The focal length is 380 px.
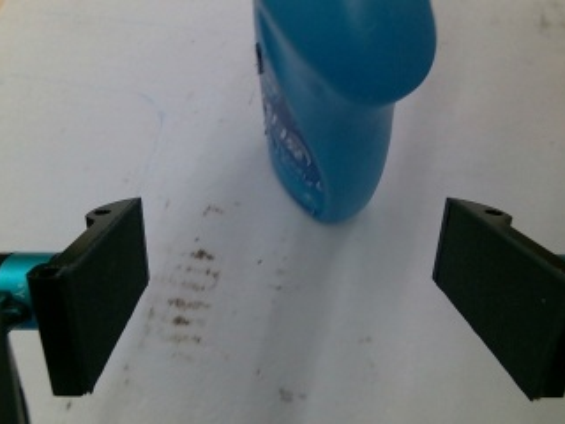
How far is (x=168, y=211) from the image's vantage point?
27.5 centimetres

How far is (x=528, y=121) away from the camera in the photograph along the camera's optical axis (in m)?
0.290

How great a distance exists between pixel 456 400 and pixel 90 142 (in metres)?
0.312

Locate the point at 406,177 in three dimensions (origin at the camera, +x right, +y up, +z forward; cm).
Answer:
(8.8, 2.4, 27.8)

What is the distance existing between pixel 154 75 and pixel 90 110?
0.060 meters

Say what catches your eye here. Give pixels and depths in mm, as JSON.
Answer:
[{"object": "bottle", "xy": [334, 106], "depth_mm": 151}]

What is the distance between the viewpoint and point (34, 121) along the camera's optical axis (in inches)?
12.02

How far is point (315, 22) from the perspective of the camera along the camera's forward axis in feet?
0.417

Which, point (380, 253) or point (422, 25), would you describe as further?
point (380, 253)

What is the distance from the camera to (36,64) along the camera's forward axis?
32.5cm

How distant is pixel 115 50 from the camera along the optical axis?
1.073 ft

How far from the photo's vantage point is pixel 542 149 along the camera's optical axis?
0.928 ft

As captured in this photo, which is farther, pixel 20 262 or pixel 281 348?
pixel 281 348

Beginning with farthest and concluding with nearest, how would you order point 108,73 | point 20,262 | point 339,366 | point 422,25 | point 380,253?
point 108,73, point 380,253, point 339,366, point 422,25, point 20,262

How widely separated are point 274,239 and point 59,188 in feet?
0.562

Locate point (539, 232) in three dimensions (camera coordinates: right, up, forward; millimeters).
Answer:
(169, -13, 263)

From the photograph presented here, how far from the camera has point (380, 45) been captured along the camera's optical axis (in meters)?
0.130

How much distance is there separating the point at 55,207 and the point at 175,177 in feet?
0.309
